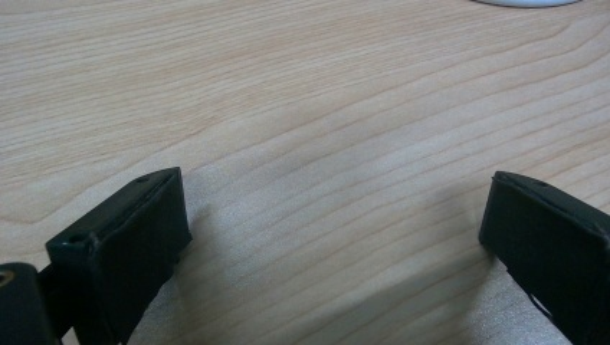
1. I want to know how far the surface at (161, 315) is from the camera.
92 mm
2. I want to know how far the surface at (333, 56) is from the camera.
132 mm
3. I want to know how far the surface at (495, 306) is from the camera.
94 mm
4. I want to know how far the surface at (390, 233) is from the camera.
102 mm
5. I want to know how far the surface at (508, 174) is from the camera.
77 mm
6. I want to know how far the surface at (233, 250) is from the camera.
99 mm
